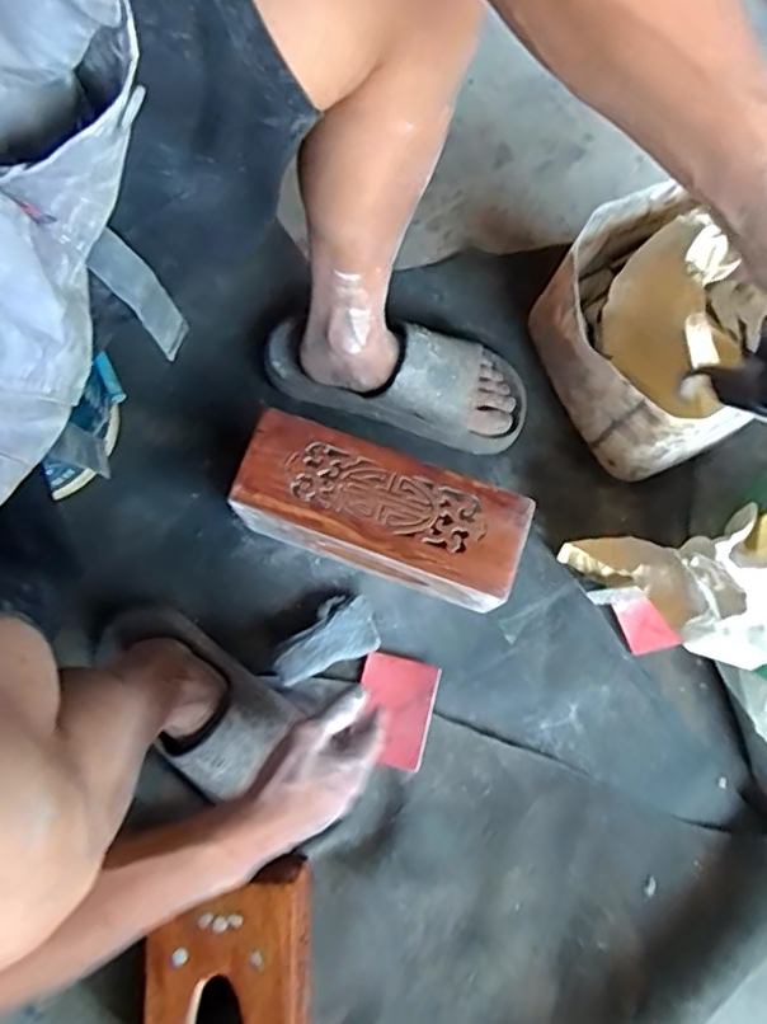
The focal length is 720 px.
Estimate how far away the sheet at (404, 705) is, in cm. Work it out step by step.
Opposite edges: (400, 656), (400, 771)
Real span ≈ 11.1 cm
Span in pixels = 771 − 656 = 115 px
Depth = focal length × real span ÷ span in pixels = 720 × 11.1 ÷ 115 = 69.5 cm
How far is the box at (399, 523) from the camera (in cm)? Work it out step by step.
Opposite edges: (241, 459), (521, 560)
Real span ≈ 28.5 cm
Span in pixels = √((521 − 241)² + (560 − 459)²) = 298 px
Depth = focal length × real span ÷ span in pixels = 720 × 28.5 ÷ 298 = 68.9 cm
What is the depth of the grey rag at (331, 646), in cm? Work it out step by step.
Opposite edges: (270, 668), (376, 625)
Real span ≈ 11.2 cm
Span in pixels = √((376 − 270)² + (668 − 625)²) = 114 px
Depth = focal length × real span ÷ span in pixels = 720 × 11.2 ÷ 114 = 70.7 cm
